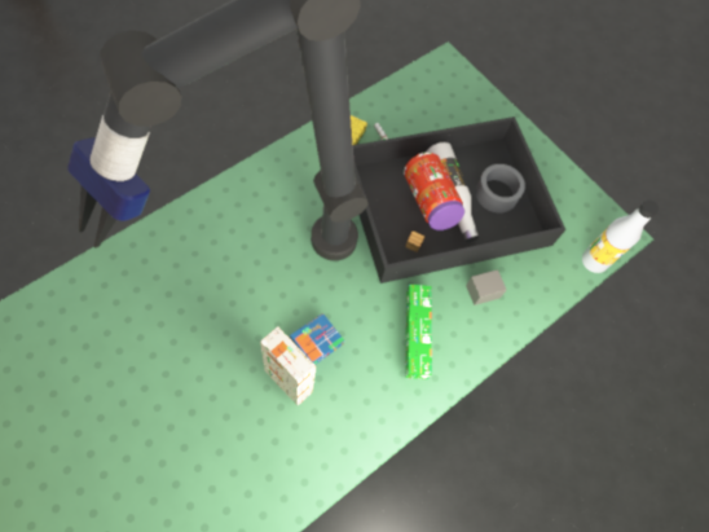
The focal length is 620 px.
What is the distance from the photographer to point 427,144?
141.0cm

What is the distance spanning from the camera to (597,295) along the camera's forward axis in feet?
6.90

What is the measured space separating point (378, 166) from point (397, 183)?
0.200 feet

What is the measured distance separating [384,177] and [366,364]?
0.44 m

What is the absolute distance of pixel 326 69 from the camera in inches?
31.14

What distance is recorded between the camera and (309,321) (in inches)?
47.94

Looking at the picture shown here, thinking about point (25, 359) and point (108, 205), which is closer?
point (108, 205)

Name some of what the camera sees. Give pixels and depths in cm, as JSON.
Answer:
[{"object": "bottle", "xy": [617, 238], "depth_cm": 123.0}, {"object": "box", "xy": [317, 338], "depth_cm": 120.4}]

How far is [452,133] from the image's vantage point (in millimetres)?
1399

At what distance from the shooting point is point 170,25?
2.44 metres

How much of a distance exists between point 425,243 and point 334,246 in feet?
0.67

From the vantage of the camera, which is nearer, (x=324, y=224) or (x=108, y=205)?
(x=108, y=205)

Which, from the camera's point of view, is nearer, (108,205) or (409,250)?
(108,205)

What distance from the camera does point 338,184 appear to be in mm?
1065

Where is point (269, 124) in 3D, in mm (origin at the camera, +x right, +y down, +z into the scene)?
(-312, -519, 2278)

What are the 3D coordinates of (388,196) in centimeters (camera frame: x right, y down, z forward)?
(7.7, -15.6, 138.4)

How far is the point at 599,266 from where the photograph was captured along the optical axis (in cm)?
132.5

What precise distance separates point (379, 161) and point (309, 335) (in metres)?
0.46
